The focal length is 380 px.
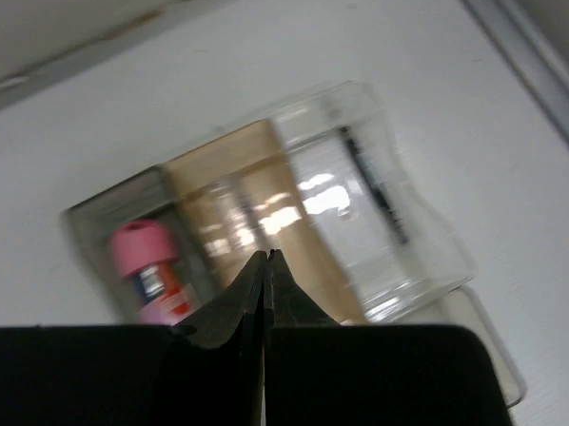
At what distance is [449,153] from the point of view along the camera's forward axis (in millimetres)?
329

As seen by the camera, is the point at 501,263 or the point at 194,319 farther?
the point at 501,263

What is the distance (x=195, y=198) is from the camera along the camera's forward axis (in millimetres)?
320

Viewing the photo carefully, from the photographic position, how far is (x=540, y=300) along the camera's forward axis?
0.300 m

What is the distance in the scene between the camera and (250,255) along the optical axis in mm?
314

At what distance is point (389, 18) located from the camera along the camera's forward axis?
0.359 meters

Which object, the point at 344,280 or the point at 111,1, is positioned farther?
the point at 111,1

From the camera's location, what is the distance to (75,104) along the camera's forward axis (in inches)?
13.87

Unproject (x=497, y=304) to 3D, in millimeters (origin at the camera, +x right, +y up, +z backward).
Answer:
(171, -74, -301)

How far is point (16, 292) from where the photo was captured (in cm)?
31.5

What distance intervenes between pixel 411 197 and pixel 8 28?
37.3 cm

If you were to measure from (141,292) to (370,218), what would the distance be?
0.189 m

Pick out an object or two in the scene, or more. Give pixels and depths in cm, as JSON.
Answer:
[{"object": "pink-capped tube", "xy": [146, 257], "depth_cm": 27.2}]

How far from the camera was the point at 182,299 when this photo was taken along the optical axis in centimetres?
27.0

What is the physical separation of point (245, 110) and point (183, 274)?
0.158 metres

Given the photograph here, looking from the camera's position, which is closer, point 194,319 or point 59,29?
point 194,319

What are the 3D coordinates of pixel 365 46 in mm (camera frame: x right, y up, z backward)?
(77, 158, -353)

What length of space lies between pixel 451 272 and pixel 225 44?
29.2 cm
